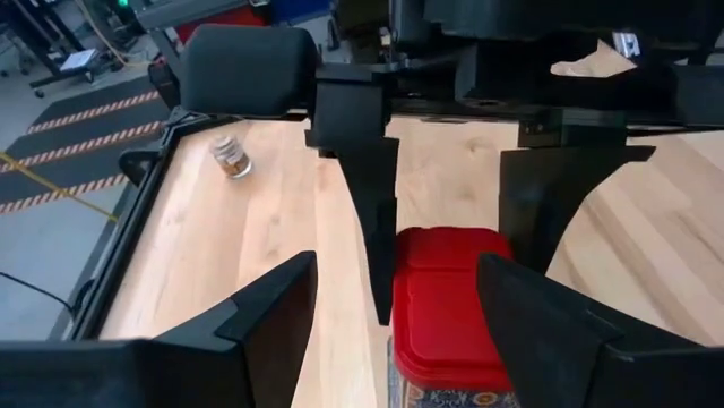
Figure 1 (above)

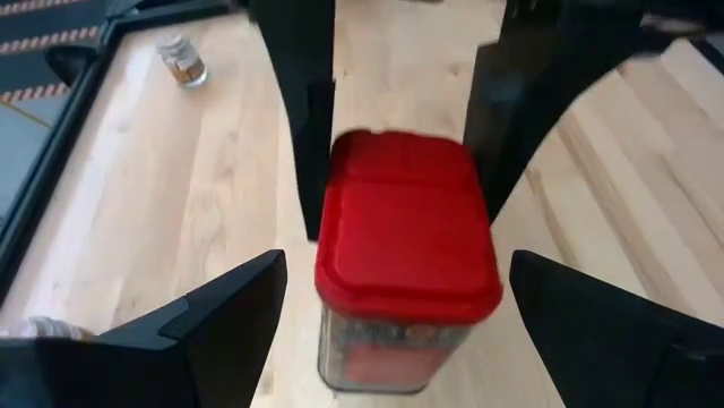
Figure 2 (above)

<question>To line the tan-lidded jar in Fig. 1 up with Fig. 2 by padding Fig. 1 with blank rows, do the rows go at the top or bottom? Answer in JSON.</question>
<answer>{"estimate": "bottom"}</answer>
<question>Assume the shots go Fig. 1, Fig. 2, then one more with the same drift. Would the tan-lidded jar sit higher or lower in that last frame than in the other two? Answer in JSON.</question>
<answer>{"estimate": "higher"}</answer>
